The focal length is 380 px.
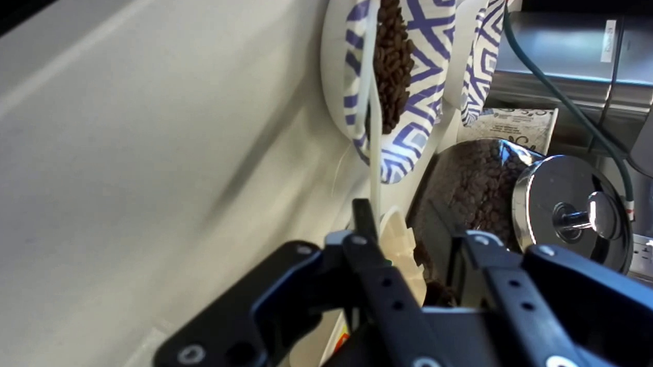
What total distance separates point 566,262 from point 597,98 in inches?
20.08

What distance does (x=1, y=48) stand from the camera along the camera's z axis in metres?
0.088

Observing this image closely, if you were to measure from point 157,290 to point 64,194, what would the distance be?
0.053m

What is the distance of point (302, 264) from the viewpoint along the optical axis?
111 millimetres

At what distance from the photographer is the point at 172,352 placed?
80 millimetres

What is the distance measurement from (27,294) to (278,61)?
0.123m

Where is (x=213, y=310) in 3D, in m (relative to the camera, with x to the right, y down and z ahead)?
(-0.027, 0.031, 0.093)

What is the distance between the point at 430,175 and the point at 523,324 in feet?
1.195

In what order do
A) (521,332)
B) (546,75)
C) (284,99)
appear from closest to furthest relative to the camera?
(521,332) → (284,99) → (546,75)

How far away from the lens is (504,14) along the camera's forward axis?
0.452 meters

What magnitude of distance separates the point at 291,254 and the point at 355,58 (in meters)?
0.086

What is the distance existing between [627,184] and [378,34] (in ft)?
1.617

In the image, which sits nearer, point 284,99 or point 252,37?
point 252,37

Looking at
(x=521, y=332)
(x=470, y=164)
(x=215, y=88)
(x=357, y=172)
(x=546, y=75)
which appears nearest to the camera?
(x=521, y=332)

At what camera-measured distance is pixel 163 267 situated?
0.143m

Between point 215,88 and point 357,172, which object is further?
point 357,172

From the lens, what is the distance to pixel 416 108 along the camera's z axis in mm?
273

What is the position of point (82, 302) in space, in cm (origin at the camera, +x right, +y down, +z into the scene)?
(-7.6, 3.7, 11.9)

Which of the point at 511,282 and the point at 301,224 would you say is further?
the point at 301,224

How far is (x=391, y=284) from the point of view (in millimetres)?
96

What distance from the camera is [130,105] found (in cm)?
11.7

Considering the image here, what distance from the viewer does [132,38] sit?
11.3cm

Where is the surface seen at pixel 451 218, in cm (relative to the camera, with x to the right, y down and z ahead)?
(4.8, 1.4, 14.7)
